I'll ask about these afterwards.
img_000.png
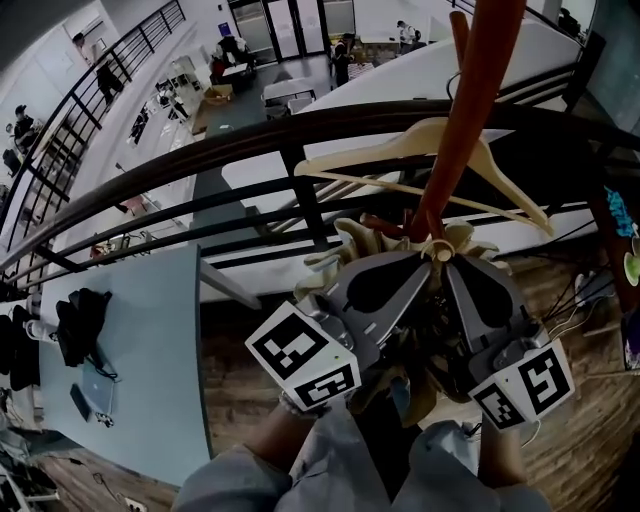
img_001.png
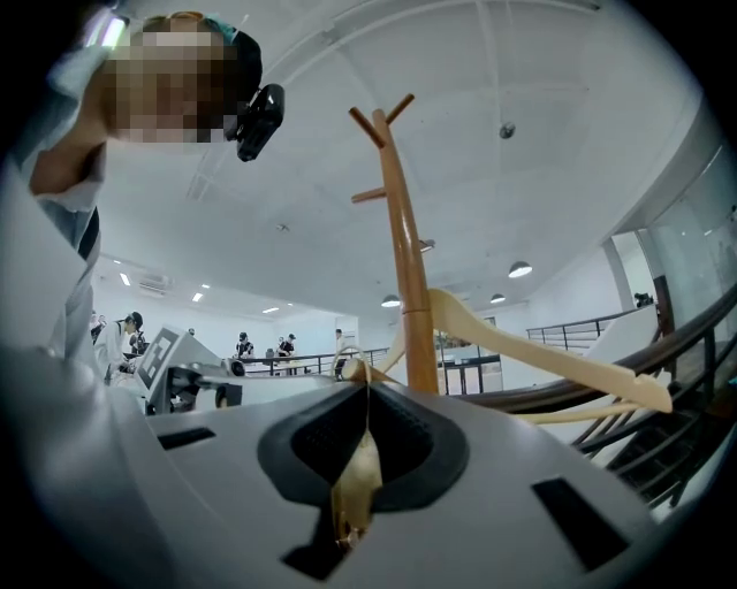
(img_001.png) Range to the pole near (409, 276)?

It's about 0.18 meters away.

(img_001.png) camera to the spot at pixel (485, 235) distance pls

That's 3.52 meters.

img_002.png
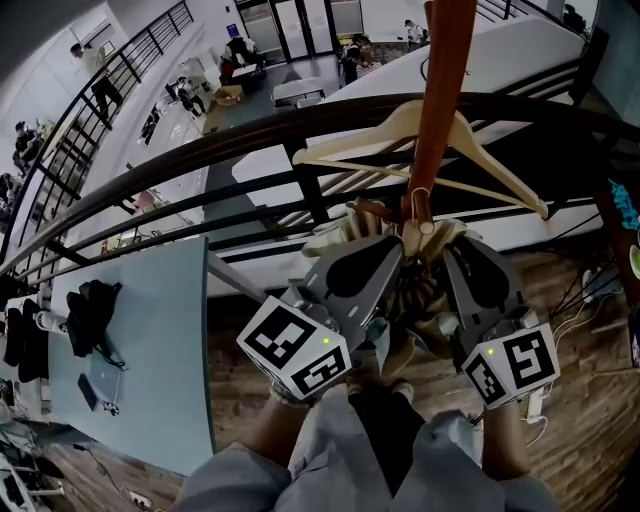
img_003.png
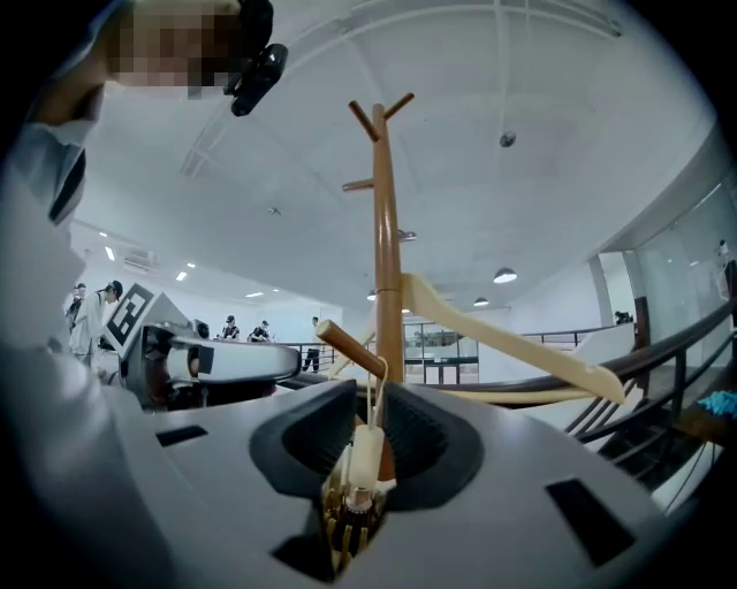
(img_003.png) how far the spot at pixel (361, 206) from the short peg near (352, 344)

The distance is about 3.35 meters.

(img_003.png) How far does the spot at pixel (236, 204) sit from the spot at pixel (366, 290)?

About 4.46 meters, straight-line.

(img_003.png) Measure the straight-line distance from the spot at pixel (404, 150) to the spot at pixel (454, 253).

About 3.02 meters apart.

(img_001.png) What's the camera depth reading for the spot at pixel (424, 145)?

1.89 meters.

